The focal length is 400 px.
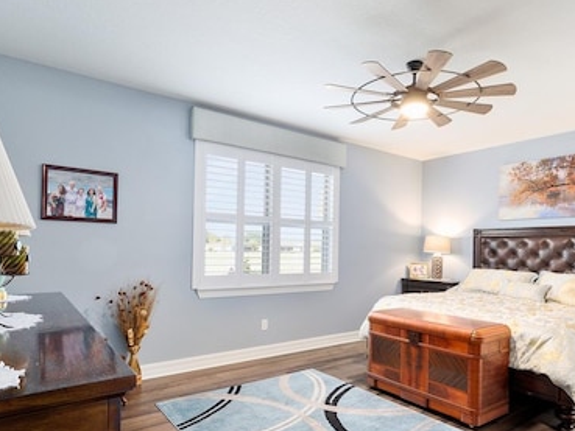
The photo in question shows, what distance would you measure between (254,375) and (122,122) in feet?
8.17

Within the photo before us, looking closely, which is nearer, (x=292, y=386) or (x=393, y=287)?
(x=292, y=386)

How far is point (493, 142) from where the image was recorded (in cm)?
473

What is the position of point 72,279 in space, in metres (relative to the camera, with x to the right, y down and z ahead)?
(-1.68, 0.54, 3.47)

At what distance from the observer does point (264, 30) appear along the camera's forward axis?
267cm

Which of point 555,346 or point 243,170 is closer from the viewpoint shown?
point 555,346

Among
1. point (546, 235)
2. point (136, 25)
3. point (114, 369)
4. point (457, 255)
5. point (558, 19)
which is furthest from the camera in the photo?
point (457, 255)

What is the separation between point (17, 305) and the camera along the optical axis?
186 cm

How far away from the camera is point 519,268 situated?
438 centimetres

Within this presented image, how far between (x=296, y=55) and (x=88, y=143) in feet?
6.19

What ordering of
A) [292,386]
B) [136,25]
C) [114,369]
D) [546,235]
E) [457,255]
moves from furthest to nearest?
[457,255] > [546,235] > [292,386] > [136,25] > [114,369]

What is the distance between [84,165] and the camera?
359 cm

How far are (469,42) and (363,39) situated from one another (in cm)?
70

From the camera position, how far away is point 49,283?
134 inches

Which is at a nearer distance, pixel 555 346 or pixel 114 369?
pixel 114 369

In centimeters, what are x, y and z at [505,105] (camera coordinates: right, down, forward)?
(202, -101, 356)

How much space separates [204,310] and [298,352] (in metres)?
1.17

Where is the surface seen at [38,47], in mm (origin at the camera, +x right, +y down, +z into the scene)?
(-1696, -1148, 3202)

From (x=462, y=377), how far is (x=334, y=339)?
7.88 ft

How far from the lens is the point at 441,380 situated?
8.51 feet

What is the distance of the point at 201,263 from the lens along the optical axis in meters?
3.99

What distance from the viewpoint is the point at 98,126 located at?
3.67 m

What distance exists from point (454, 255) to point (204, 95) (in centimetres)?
366
